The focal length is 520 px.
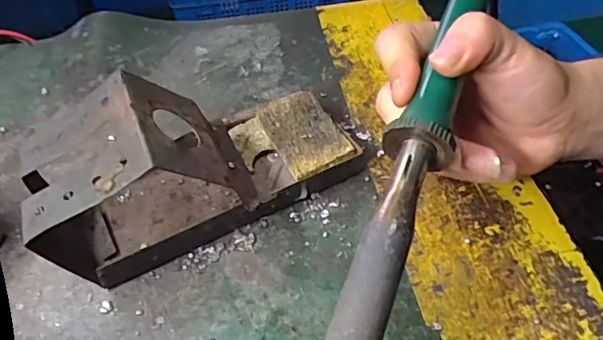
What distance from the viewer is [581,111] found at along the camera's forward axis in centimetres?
27.9

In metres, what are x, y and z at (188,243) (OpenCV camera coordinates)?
(-0.060, 0.039, 0.276)

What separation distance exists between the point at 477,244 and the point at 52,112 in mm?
300

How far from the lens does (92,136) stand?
0.802 feet

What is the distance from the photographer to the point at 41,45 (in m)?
0.43

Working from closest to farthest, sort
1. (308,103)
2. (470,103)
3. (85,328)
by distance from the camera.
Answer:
(85,328) → (470,103) → (308,103)

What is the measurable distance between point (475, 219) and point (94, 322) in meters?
0.21

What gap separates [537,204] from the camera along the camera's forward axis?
290 mm

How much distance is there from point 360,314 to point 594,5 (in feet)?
5.96

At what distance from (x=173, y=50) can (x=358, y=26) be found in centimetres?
15.5

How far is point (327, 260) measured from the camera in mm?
275

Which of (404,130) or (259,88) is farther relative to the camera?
(259,88)

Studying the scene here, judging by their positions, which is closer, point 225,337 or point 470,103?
point 225,337

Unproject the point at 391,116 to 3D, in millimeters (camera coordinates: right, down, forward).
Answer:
(50, -30, 286)

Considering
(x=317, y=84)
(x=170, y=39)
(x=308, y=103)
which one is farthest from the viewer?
(x=170, y=39)

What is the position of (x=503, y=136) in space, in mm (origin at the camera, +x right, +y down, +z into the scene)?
(114, -19, 290)

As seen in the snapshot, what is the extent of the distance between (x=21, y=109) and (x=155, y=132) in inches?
7.91

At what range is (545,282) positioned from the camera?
25.8cm

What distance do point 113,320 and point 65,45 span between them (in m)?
0.26

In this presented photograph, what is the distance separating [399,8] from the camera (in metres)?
0.45

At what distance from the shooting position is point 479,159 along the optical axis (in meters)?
0.25

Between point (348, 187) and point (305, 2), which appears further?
point (305, 2)

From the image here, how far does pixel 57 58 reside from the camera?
41.5 centimetres
